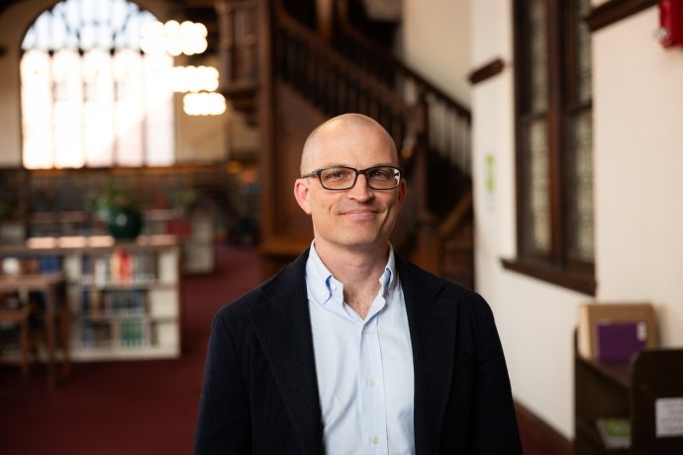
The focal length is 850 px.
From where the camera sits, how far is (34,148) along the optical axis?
77.3ft

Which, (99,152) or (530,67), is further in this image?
(99,152)

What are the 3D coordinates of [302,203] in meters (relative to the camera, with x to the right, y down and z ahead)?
(-0.08, -0.05, 1.75)

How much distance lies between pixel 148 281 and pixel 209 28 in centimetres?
1392

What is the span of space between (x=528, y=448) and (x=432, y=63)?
19.6 ft

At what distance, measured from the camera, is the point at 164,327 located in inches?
328

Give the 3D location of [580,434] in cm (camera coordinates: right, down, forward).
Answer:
(103, 89, 364)

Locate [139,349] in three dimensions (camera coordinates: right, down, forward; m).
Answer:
(-1.98, 1.19, 8.27)

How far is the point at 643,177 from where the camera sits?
3.59 m

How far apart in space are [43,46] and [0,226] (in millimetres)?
8801

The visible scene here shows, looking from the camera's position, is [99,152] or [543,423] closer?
[543,423]

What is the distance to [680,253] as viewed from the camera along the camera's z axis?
10.8 feet

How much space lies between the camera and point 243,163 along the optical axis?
2350 centimetres

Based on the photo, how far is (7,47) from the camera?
876 inches

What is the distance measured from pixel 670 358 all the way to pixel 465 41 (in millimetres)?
7271

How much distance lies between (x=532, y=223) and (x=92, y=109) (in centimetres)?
2091

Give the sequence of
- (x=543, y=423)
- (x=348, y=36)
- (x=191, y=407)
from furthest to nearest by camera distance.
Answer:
(x=348, y=36) → (x=191, y=407) → (x=543, y=423)

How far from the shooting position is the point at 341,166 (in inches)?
63.4

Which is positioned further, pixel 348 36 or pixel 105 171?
pixel 105 171

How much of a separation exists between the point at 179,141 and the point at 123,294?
654 inches

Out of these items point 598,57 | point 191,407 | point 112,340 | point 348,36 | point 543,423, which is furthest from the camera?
point 348,36

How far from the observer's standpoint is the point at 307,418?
5.11 ft

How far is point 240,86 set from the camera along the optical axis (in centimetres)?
849
